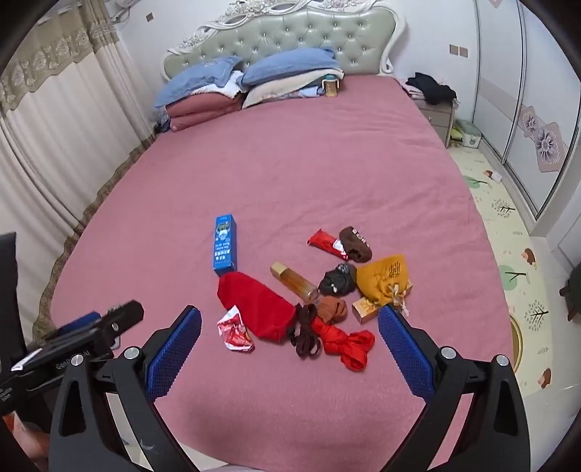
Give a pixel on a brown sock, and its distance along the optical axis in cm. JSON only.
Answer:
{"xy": [356, 244], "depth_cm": 47.2}

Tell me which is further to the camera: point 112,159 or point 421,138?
point 112,159

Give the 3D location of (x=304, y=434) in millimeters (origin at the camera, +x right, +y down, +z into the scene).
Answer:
(26, 333, 284)

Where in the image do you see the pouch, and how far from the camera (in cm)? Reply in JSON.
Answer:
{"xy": [256, 305], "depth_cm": 43.5}

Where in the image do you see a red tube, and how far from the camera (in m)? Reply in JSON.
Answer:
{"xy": [328, 244], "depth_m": 0.492}

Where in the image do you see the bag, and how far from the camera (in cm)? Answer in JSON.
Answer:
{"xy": [381, 277], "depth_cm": 36.8}

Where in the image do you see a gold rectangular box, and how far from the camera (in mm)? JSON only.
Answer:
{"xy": [367, 308], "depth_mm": 372}

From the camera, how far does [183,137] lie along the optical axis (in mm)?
1249

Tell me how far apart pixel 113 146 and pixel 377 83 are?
219.3cm

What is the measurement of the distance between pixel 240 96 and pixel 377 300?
1486mm

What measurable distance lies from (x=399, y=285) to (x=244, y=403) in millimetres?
353

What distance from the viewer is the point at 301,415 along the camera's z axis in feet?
1.016

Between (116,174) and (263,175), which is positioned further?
(116,174)

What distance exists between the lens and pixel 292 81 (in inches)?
44.22

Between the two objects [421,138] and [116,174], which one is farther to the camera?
[116,174]

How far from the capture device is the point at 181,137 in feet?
4.140

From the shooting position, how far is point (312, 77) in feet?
3.501

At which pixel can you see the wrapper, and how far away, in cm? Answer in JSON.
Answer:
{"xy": [234, 333], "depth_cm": 41.5}

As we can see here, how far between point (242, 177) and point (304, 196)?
0.263 metres

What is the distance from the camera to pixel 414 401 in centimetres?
27.2

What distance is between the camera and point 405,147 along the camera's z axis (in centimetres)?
67.0

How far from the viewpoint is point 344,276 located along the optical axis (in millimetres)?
421

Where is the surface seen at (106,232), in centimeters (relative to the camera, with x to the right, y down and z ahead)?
(-89.6, -5.9, 82.4)
